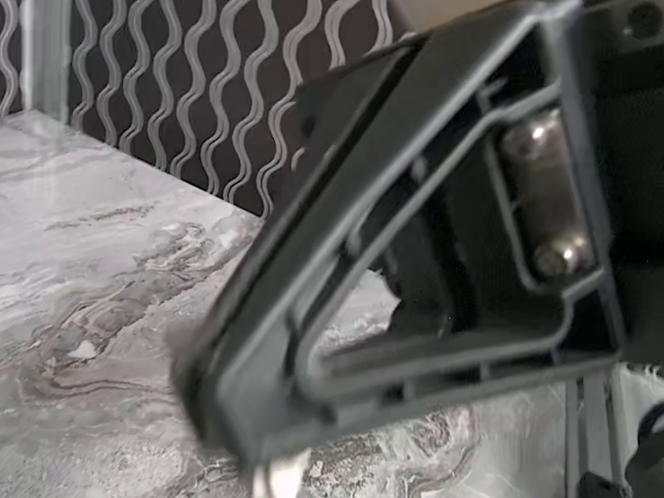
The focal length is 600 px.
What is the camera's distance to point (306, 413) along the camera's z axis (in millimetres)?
90

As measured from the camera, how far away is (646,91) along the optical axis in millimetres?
108

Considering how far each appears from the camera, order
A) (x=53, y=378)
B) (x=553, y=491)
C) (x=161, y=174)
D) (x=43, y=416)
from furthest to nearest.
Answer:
(x=161, y=174) → (x=553, y=491) → (x=53, y=378) → (x=43, y=416)

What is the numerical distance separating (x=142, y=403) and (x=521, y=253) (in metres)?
0.395

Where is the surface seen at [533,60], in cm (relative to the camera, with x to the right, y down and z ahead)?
(3.3, -2.9, 10.4)

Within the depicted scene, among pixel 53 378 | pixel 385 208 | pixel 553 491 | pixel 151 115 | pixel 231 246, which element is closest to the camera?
pixel 385 208

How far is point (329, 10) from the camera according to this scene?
642 millimetres

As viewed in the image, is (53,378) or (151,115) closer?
(53,378)

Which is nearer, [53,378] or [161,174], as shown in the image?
[53,378]

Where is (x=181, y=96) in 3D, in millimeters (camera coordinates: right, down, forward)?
(-190, -178, 752)

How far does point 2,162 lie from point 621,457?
0.684m

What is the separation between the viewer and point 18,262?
20.83 inches

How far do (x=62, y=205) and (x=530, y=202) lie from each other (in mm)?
600

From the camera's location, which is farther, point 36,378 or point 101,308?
point 101,308

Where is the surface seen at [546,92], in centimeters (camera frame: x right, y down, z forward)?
(3.5, -2.4, 10.4)

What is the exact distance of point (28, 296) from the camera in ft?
1.639

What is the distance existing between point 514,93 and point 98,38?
77.0cm

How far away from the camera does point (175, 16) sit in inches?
28.02

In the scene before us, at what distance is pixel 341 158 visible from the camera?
4.30 inches

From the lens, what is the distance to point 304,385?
0.289 ft

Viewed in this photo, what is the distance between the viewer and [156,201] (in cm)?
67.4

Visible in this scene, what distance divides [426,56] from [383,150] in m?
0.024
